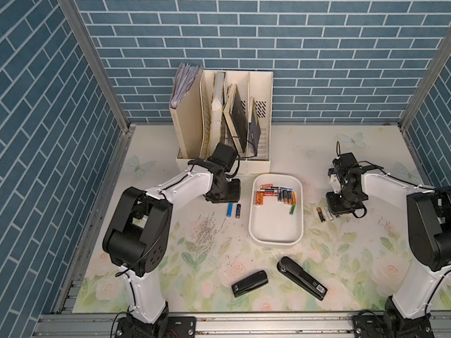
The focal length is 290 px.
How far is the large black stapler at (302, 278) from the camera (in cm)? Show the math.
Endpoints: (277, 260), (327, 295)
True size ≈ 15.8 cm
Size in pixels = √((327 - 277)² + (295 - 260)²) = 61 px
Distance from the camera = focal length × true size / size in pixels = 290 × 15.8 / 61 = 75.1 cm
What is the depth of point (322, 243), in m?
0.909
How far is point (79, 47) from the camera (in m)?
0.958
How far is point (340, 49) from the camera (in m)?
1.009
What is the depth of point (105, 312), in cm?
79.0
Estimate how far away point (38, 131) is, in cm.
76.5
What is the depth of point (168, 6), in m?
0.892
